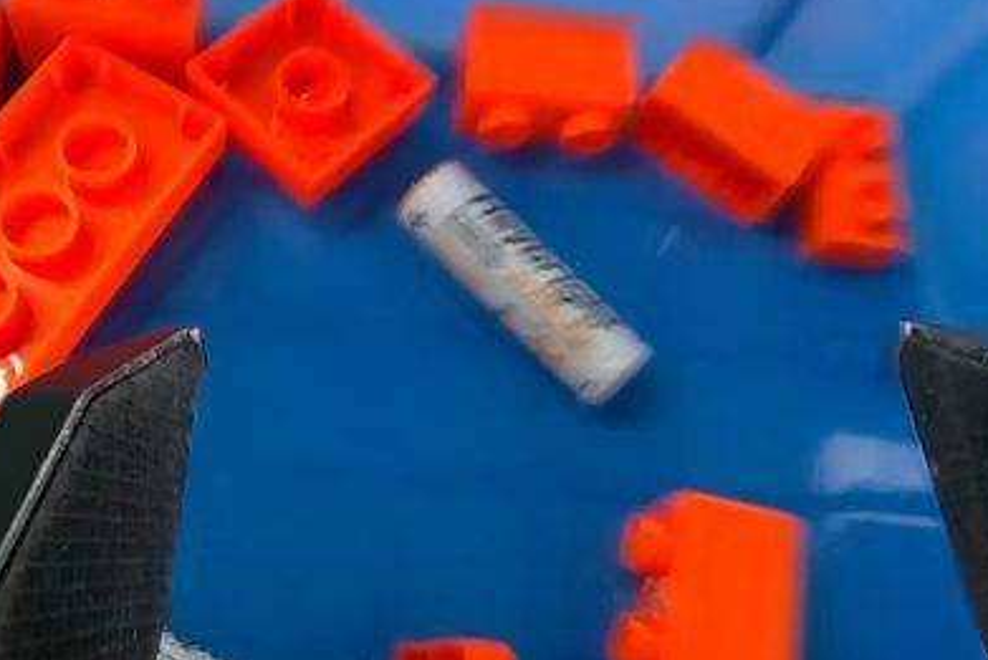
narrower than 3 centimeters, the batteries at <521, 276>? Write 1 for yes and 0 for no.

1

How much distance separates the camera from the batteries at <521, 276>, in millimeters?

167 millimeters.

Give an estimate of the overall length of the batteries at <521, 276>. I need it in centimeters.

4.9 centimeters.

